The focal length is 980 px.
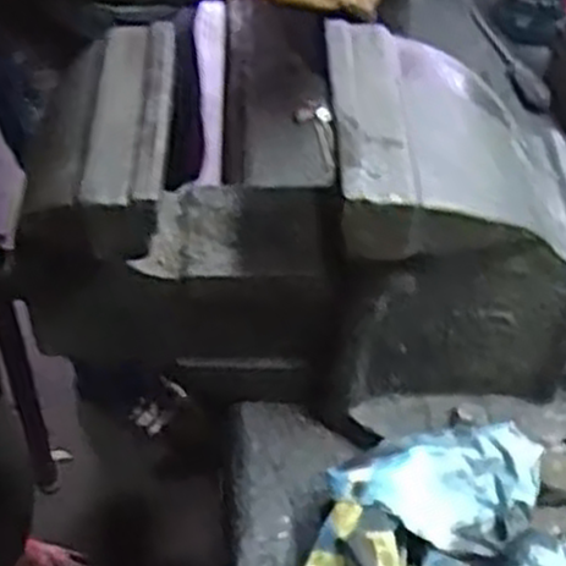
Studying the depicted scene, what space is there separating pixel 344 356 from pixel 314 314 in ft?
0.19

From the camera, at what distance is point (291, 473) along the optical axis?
0.77 m

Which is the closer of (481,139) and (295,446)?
(481,139)

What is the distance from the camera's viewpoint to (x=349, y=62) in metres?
0.69

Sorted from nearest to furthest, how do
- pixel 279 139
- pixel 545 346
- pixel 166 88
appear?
pixel 166 88 → pixel 545 346 → pixel 279 139

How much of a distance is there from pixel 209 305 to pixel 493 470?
236 mm

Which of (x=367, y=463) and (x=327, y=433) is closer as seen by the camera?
(x=367, y=463)

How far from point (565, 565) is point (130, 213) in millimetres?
392

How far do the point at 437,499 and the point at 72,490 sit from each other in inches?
45.94

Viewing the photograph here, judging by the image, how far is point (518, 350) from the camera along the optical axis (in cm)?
74.9

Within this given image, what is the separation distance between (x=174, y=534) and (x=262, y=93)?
0.86 m

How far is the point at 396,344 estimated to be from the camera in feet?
2.46

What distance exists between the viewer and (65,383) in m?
1.74

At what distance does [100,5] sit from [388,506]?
59.0 centimetres

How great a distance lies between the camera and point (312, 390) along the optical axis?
0.81 metres

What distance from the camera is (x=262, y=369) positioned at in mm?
795

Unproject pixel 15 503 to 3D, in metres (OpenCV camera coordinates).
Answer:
(-0.285, 0.235, 1.025)

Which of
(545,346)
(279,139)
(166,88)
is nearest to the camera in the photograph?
(166,88)

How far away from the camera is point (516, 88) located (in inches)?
44.94

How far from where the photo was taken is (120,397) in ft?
5.79

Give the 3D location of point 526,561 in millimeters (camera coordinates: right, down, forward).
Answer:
(172, 198, 710)

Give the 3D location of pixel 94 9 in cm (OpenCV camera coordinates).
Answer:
(-19.2, -27.9, 99.7)
